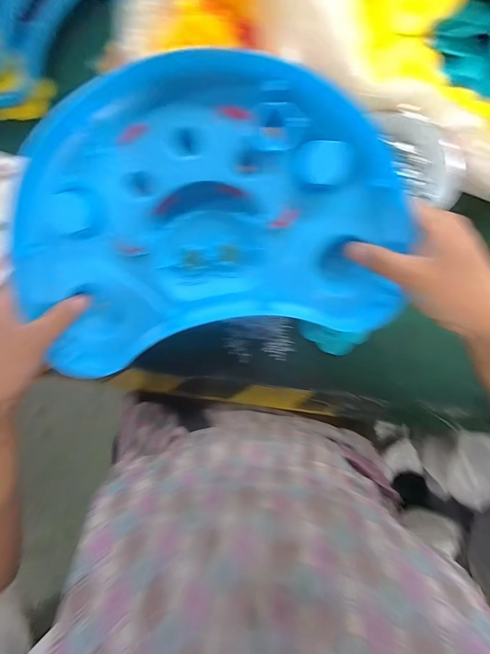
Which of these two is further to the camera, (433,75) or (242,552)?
(433,75)

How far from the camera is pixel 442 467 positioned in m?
0.583

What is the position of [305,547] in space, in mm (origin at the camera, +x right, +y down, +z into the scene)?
(35, 130, 179)

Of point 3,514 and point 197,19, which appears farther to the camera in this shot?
point 197,19

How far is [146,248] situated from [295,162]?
0.469ft

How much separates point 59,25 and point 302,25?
1.070ft

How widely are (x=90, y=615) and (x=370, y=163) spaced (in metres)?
0.342

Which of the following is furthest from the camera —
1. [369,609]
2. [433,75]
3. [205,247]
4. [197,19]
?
[433,75]

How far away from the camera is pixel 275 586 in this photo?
16.6 cm

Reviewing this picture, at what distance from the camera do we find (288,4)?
259mm

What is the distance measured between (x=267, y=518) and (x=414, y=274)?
216mm

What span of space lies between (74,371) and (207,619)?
7.96 inches

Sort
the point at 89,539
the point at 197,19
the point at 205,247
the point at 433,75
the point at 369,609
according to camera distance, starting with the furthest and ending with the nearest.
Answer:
the point at 433,75
the point at 197,19
the point at 205,247
the point at 89,539
the point at 369,609

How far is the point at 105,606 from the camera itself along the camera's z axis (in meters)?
0.162

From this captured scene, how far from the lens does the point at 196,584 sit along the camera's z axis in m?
0.165

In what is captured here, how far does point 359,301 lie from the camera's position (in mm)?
262

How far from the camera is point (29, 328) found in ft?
0.736

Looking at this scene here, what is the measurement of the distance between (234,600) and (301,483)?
81mm

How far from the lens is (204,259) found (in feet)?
0.835

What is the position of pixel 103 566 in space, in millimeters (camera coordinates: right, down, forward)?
(-87, 144, 176)

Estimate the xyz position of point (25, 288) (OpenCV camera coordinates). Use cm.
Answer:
(-18.2, -3.3, 21.8)

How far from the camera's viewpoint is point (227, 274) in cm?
26.0

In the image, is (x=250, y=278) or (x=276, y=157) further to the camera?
(x=250, y=278)
